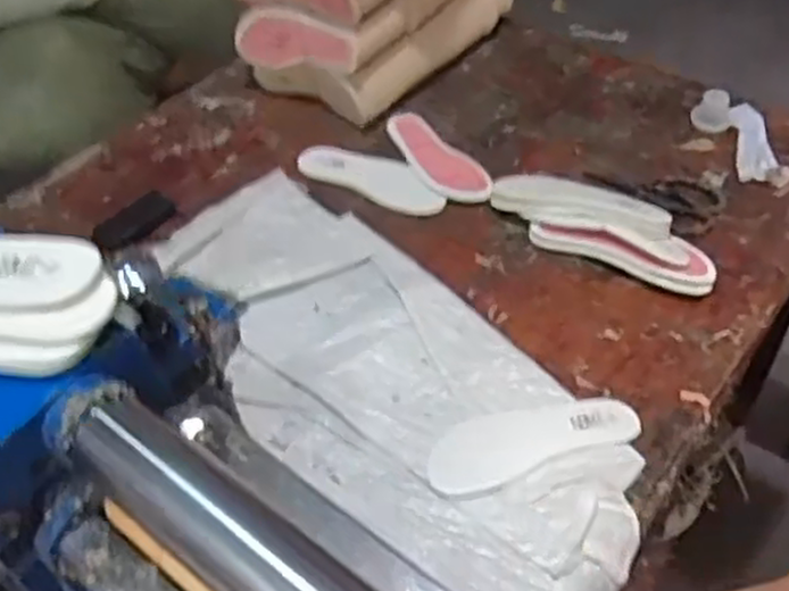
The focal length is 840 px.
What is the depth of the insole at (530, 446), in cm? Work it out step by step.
Edges: (426, 475), (627, 405)
Real size ≈ 21.2 cm
Apparent size = √((627 − 426)² + (475 − 405)²) = 213 px
Depth = focal length × real size / apparent size = 840 × 21.2 / 213 = 83.6 cm
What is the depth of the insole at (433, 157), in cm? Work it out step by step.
Edges: (388, 119), (488, 199)
Real size ≈ 17.6 cm
Apparent size = √((488 − 388)² + (199 − 119)²) = 128 px
Depth = focal length × real size / apparent size = 840 × 17.6 / 128 = 115.5 cm
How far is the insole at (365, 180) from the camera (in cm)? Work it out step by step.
Edges: (304, 150), (445, 205)
Real size ≈ 20.4 cm
Apparent size = √((445 − 304)² + (205 − 150)²) = 151 px
Depth = focal length × real size / apparent size = 840 × 20.4 / 151 = 113.5 cm
